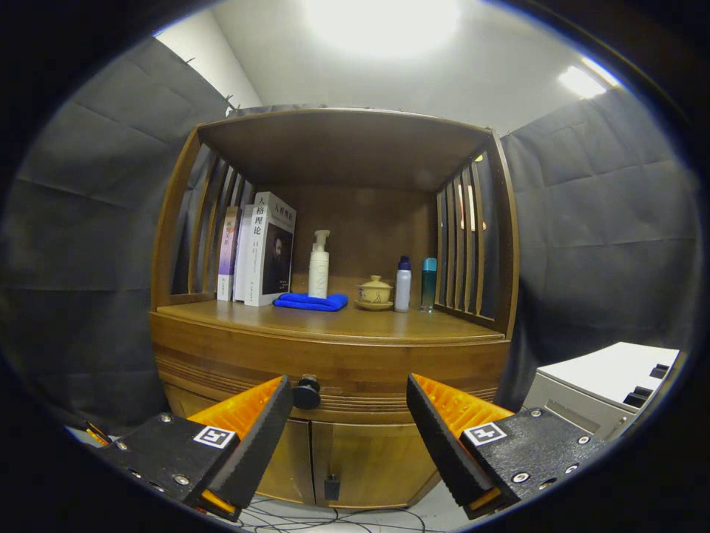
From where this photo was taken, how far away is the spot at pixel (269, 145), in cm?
around 41.3 cm
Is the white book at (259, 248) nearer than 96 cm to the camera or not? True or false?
true
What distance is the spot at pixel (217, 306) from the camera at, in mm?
around 383 mm
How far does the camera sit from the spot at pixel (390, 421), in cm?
around 25.1 cm
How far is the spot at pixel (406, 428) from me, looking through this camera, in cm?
around 24.9 cm
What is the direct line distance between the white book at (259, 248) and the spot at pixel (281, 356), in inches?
around 10.8 in
